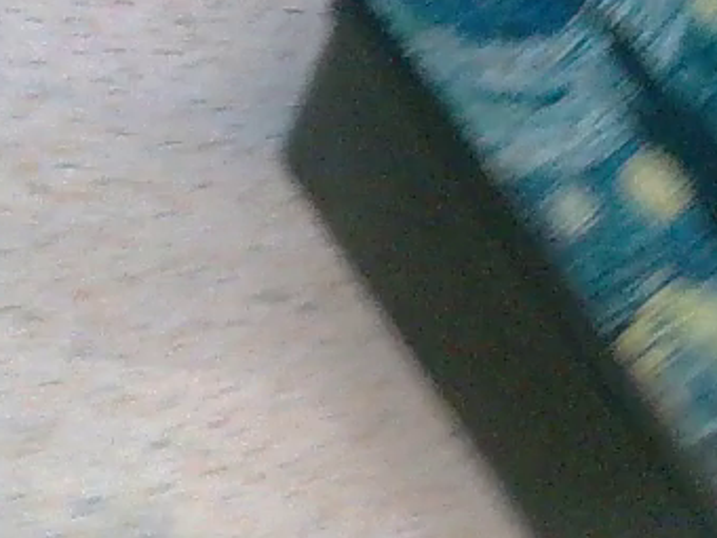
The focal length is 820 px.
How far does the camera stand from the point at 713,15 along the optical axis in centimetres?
19.7

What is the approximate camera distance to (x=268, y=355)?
0.229 m

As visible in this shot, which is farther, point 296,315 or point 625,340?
point 296,315

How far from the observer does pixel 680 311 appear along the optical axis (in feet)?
0.550

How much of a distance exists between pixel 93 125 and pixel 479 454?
14.6 cm

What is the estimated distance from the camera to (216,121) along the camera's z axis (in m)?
0.248

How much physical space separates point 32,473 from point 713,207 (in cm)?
17.2

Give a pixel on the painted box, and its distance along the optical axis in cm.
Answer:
(688, 112), 18.6 cm

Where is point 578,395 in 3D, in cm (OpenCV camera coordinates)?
(4.6, 2.7, 17.5)

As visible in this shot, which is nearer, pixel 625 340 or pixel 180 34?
pixel 625 340

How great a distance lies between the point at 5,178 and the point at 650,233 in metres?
0.169

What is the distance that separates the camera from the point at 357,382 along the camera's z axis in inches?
9.19

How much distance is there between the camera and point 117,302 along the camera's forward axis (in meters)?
0.222

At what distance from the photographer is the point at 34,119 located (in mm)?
233

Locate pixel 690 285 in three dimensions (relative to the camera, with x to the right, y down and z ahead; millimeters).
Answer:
(67, 3, 170)

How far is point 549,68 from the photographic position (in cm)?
17.9

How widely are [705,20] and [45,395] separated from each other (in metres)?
0.187
